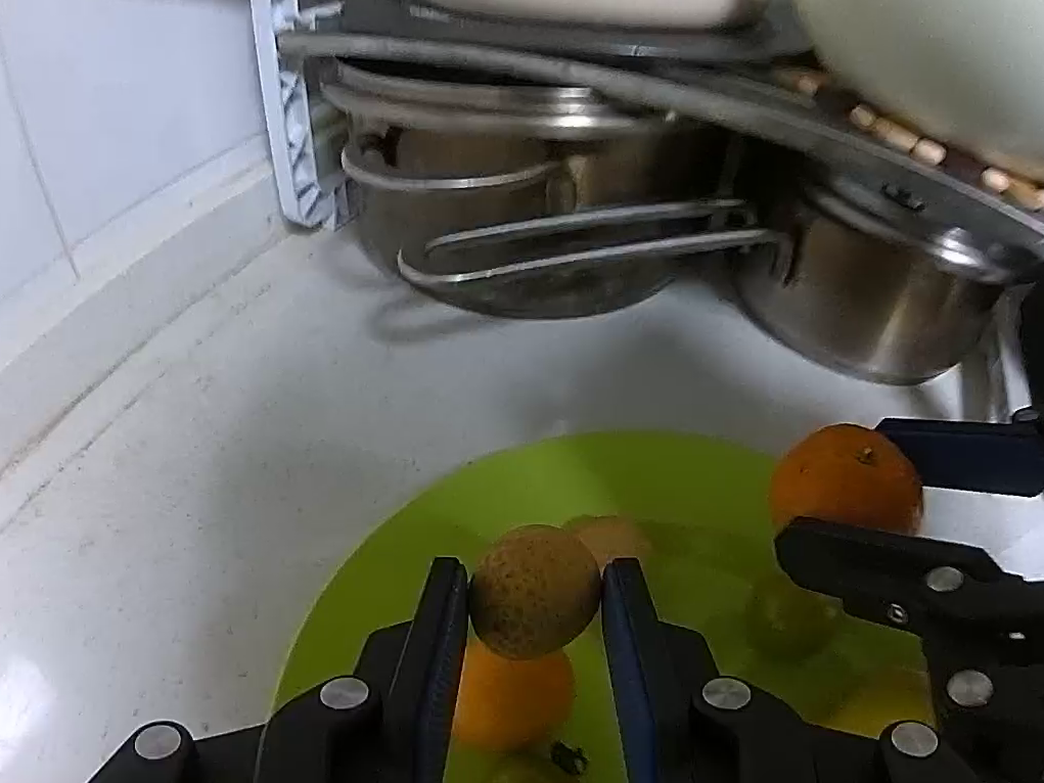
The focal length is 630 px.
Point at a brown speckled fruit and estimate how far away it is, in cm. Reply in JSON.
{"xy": [538, 582], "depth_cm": 11.1}
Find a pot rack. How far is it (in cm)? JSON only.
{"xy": [702, 79], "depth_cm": 19.3}
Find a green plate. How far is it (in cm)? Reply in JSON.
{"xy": [696, 499], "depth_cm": 21.1}
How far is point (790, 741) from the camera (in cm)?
6.4
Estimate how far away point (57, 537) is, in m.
0.197
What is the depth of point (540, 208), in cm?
23.3
